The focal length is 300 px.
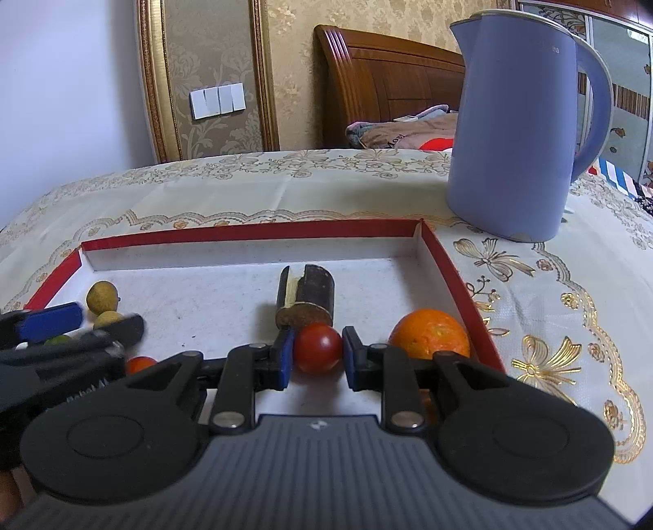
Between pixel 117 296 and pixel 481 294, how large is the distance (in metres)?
0.280

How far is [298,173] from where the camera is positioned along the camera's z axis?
42.7cm

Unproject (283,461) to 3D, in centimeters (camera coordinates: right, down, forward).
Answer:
(-0.6, 3.6, 4.6)

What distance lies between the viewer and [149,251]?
23.7cm

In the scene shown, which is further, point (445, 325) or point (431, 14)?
point (431, 14)

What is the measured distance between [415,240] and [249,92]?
2.851 feet

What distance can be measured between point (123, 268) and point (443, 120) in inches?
51.74

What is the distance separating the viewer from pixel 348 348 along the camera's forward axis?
11.5cm

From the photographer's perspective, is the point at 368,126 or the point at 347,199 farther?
the point at 368,126

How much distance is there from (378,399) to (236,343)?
0.091m

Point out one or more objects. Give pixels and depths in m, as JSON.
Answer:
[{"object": "orange", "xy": [428, 333], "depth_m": 0.137}, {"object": "tall lilac kettle", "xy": [515, 130], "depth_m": 0.222}, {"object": "red cherry tomato", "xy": [317, 347], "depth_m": 0.132}, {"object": "tray", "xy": [244, 232], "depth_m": 0.232}]

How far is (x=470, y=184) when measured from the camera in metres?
0.282

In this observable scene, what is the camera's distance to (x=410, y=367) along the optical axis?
8.1 cm

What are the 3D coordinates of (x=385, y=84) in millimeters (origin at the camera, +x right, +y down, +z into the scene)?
(281, -735, 1105)

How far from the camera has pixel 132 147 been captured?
781 millimetres

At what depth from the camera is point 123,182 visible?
50.0cm

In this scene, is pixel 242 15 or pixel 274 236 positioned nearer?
pixel 274 236

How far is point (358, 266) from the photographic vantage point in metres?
0.235
